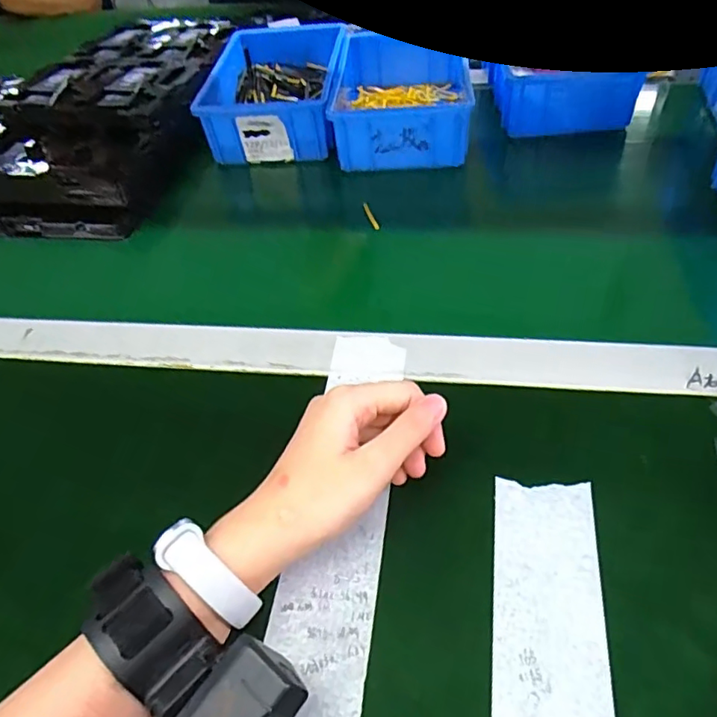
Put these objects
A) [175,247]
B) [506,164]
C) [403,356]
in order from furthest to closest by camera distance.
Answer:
[175,247]
[506,164]
[403,356]

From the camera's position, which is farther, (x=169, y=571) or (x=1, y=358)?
(x=1, y=358)

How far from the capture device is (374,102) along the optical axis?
2.029ft

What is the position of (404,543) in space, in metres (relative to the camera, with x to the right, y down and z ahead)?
(0.025, 0.100, 0.301)

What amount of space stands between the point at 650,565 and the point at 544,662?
0.076 meters

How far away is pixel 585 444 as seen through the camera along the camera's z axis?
0.331 metres

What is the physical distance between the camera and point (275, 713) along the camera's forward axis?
8.65 inches

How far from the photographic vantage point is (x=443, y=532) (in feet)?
0.994

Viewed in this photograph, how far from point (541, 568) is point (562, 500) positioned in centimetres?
4.2

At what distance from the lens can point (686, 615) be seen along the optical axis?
264 millimetres

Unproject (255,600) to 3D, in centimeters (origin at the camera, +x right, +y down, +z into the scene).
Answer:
(-4.9, 11.4, 26.4)

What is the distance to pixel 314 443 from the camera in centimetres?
28.1

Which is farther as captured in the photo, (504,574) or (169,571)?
(504,574)

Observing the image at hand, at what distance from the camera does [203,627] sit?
243 mm

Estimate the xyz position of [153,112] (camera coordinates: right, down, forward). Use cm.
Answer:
(-22.4, -26.8, 60.9)

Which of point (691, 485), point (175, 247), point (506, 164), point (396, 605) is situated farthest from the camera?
point (175, 247)

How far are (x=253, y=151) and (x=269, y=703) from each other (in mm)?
520

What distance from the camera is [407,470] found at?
30.6 centimetres

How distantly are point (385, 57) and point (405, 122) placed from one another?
0.192 metres

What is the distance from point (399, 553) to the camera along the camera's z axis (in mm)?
298

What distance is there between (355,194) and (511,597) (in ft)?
1.557

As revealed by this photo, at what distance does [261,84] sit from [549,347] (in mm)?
504

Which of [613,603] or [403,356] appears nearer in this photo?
[613,603]
